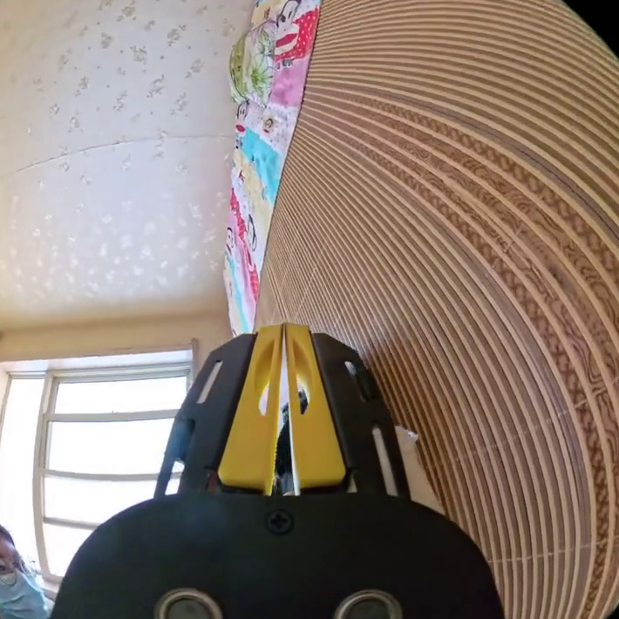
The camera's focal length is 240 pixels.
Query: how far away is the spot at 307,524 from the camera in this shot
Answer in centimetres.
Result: 4.0
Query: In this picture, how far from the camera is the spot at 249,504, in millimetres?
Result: 42
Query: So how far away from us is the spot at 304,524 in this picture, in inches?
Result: 1.6
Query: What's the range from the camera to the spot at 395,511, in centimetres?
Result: 4.3
